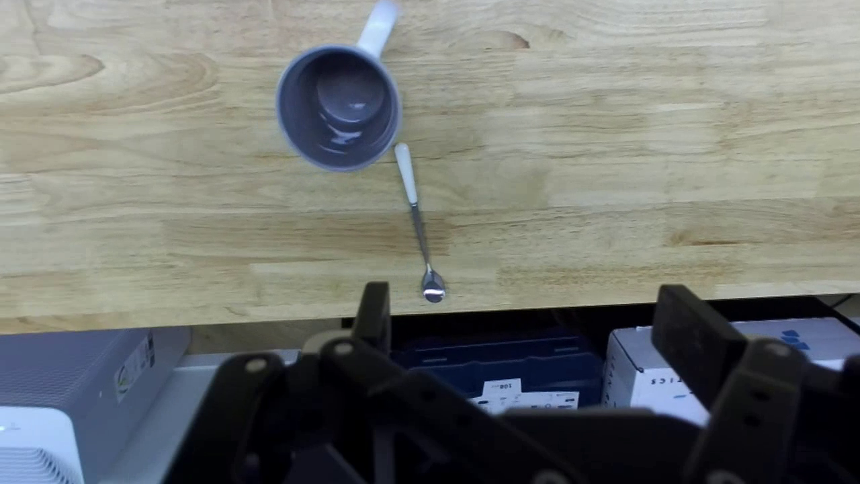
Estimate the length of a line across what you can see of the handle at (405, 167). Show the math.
True size ~ 6.2 cm
Edges: (399, 143), (416, 204)
Size in the image = sqrt((416 - 399)**2 + (204 - 143)**2) = 63 px
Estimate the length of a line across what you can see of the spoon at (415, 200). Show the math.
True size ~ 17.3 cm
Edges: (404, 143), (436, 302)
Size in the image = sqrt((436 - 404)**2 + (302 - 143)**2) = 162 px
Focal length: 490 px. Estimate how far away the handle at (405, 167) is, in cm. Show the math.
Depth = focal length * true size / size in the image = 490 * 6.2 / 63 = 48.2 cm
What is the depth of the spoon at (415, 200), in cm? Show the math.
Depth = focal length * true size / size in the image = 490 * 17.3 / 162 = 52.3 cm
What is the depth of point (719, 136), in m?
0.492
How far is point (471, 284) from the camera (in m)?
0.539
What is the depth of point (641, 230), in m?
0.528
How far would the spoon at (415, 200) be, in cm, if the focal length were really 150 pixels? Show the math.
Depth = focal length * true size / size in the image = 150 * 17.3 / 162 = 16.0 cm
